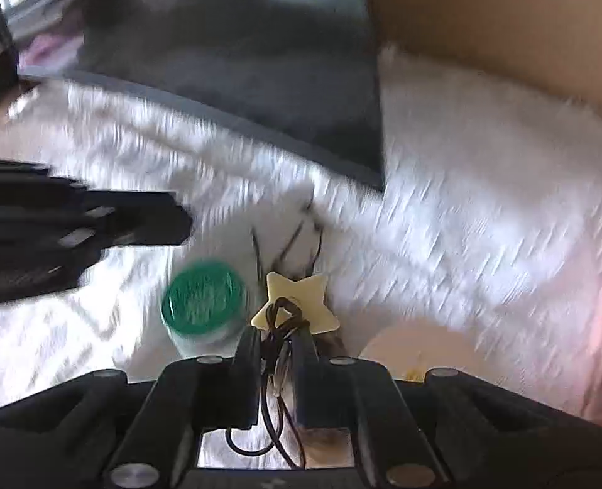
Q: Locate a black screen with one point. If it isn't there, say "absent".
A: <240, 11>
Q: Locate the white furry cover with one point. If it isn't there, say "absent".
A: <486, 205>
